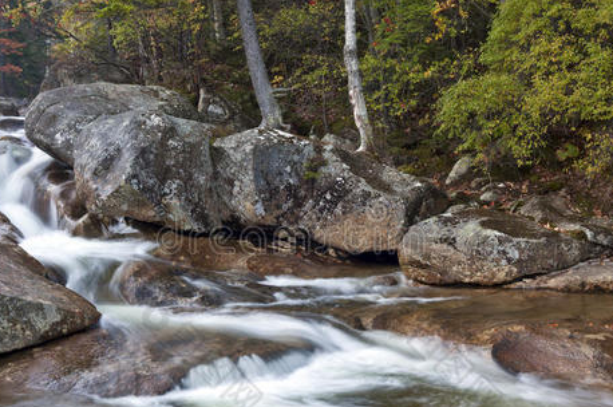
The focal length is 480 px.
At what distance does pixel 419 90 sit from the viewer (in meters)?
14.4

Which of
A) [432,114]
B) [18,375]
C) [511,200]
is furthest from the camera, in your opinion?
[432,114]

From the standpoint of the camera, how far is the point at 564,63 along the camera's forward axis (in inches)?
318

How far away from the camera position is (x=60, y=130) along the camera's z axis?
11.4m

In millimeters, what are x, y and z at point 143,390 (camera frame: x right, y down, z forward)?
(-1514, 1741, 4458)

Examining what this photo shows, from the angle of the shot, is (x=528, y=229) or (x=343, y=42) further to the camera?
(x=343, y=42)

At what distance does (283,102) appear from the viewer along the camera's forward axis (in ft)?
52.2

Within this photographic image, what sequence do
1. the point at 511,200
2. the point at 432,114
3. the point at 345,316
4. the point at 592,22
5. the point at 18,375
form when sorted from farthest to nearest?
1. the point at 432,114
2. the point at 511,200
3. the point at 592,22
4. the point at 345,316
5. the point at 18,375

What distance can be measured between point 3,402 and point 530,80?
30.7 feet

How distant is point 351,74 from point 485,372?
7.58m

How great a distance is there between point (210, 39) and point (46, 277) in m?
13.5

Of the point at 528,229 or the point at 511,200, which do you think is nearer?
the point at 528,229

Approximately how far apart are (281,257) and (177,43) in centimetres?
1134

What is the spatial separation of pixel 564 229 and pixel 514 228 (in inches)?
41.1

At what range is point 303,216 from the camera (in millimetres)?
9055

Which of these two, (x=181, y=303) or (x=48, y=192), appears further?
(x=48, y=192)

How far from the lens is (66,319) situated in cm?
544

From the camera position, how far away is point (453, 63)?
476 inches

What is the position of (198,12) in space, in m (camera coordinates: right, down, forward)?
(-3.24, -5.74, 14.95)

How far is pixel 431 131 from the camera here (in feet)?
44.8

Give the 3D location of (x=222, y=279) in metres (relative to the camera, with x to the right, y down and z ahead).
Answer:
(-1.35, 1.23, 7.81)

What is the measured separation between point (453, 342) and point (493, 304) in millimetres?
1212

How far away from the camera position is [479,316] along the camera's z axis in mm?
5892
